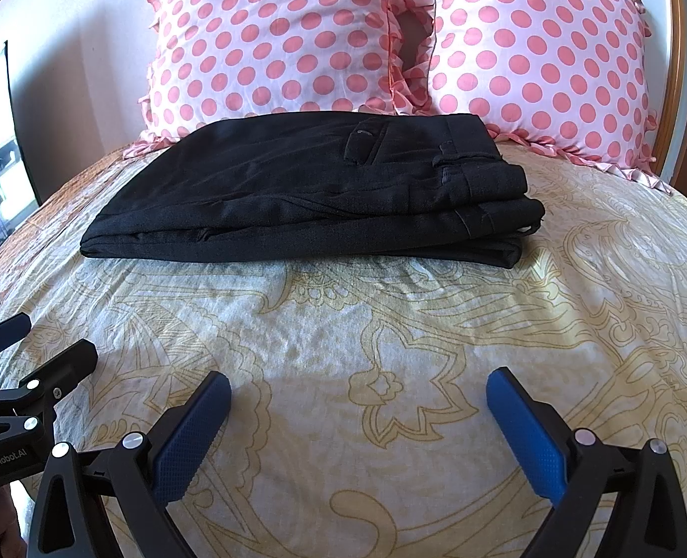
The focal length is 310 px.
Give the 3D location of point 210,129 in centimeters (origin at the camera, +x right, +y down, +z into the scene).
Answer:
(-15.7, -17.4, 30.5)

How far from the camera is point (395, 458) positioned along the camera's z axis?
8.9cm

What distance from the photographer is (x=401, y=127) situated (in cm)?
25.1

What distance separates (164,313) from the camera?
143 mm

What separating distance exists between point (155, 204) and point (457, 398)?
22.7 cm

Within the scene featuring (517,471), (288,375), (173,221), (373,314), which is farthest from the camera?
(173,221)

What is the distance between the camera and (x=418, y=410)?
10.1 centimetres

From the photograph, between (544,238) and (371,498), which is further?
(544,238)

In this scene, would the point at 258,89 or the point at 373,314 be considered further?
the point at 258,89

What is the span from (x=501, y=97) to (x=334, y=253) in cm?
34.0

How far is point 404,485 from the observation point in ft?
0.267

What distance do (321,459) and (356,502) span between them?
0.019 metres

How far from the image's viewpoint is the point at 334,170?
199mm

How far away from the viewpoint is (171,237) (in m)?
0.163

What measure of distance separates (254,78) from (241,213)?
321 millimetres

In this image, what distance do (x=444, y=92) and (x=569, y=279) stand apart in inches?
12.83

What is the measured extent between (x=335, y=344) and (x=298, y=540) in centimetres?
7.8

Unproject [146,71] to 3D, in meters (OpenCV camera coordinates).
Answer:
(-0.430, -0.446, 0.445)

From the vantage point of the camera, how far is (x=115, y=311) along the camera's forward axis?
5.74 inches

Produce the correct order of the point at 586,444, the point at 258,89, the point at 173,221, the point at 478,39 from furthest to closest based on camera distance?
the point at 258,89 > the point at 478,39 > the point at 173,221 > the point at 586,444

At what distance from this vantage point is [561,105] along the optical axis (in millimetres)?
279

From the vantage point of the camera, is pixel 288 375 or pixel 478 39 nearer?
pixel 288 375

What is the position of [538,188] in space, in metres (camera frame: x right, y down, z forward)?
(0.177, -0.085, 0.233)
